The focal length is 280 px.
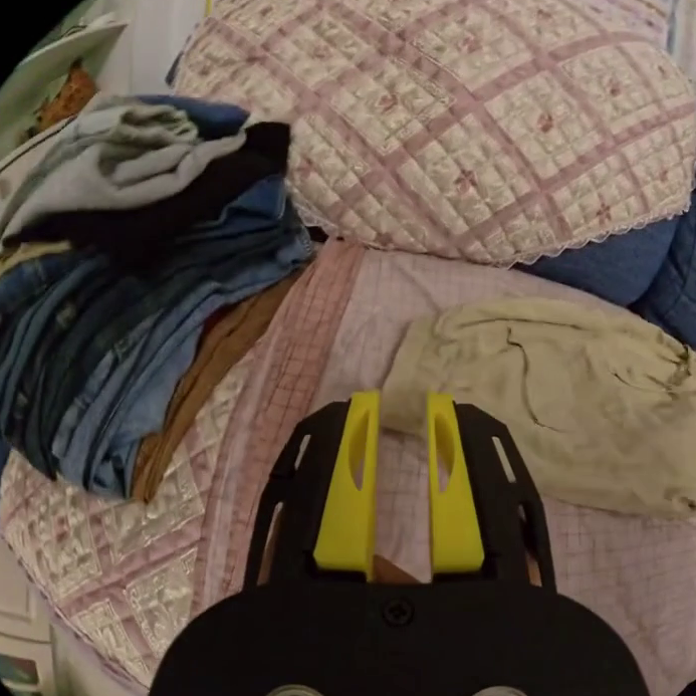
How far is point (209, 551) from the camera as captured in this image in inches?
12.36

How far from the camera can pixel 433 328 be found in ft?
1.837

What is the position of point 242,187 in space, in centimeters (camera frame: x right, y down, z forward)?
(-20.7, -30.4, 48.7)

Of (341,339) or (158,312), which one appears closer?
(158,312)

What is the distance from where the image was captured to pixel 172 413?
461 millimetres

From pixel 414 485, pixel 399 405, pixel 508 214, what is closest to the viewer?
pixel 414 485

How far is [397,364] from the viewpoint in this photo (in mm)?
506

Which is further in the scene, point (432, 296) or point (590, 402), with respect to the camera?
point (432, 296)

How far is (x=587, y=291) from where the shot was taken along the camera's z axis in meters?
0.647

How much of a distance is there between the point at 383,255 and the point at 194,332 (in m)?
0.484

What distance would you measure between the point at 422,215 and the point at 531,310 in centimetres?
35.1

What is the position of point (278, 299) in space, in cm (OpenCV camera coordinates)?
(-15.5, -10.8, 63.0)

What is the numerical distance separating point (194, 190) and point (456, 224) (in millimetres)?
557

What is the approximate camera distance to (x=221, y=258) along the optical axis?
19.79 inches

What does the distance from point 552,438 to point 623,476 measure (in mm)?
181

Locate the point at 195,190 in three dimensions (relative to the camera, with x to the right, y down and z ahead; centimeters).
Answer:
(-25.4, -25.9, 40.1)

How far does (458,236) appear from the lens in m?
0.654

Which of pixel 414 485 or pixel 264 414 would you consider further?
pixel 264 414

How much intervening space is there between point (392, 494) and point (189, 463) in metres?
0.334

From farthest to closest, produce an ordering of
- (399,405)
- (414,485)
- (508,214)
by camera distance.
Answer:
(508,214)
(399,405)
(414,485)

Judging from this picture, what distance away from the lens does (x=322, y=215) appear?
70.6 cm

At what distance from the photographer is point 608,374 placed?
464 millimetres

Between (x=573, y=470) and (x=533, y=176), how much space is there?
633 millimetres
